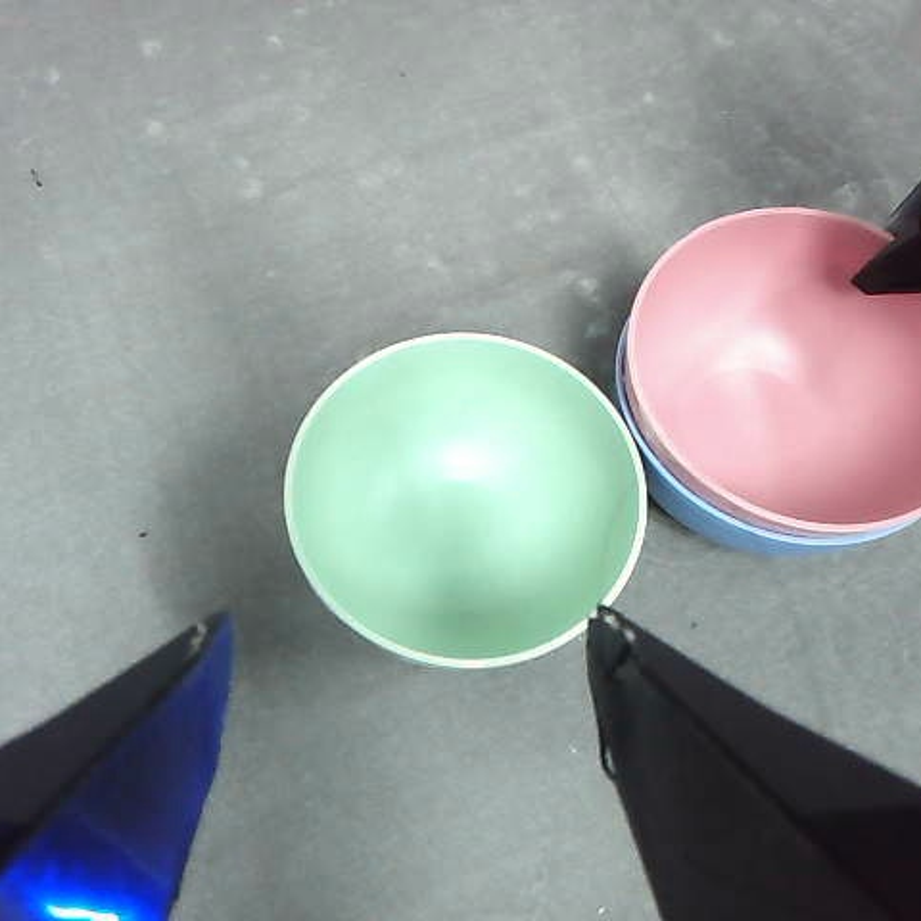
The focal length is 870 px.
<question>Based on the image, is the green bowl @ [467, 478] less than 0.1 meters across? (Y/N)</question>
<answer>N</answer>
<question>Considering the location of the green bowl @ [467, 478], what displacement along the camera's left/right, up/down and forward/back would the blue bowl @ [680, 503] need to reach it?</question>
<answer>0.089 meters left / 0.010 meters up / 0.057 meters forward</answer>
